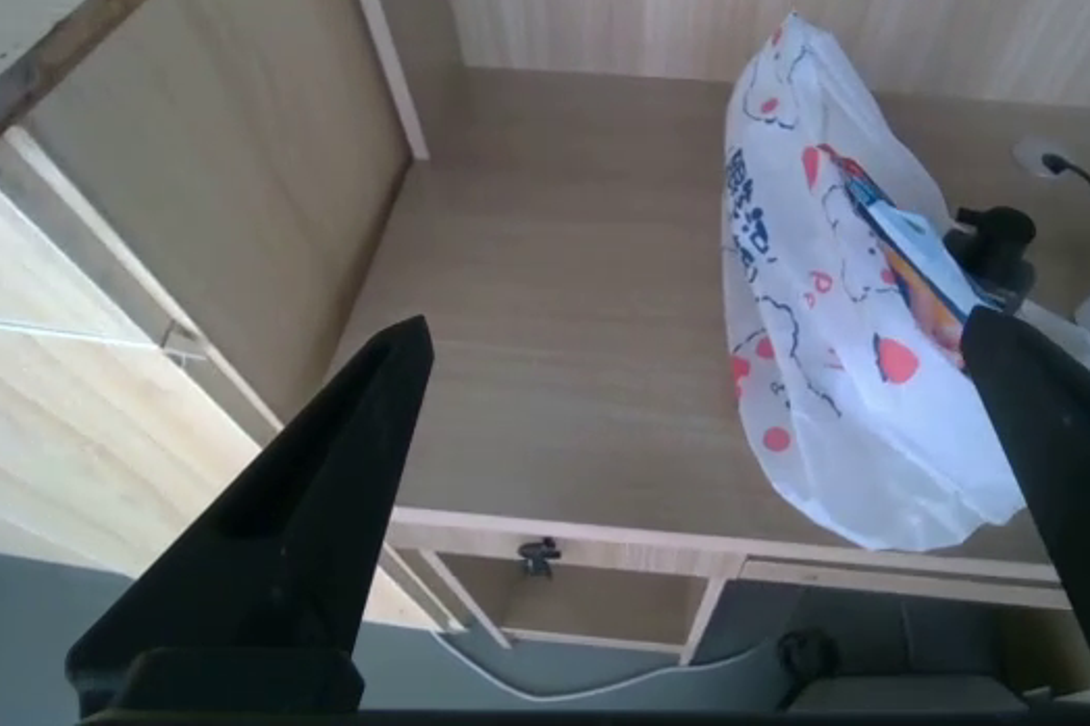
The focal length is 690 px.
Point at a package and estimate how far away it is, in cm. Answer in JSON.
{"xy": [849, 300], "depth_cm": 39.6}
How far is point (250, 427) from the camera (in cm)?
47.0
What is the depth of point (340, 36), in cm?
49.1
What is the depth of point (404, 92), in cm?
56.6
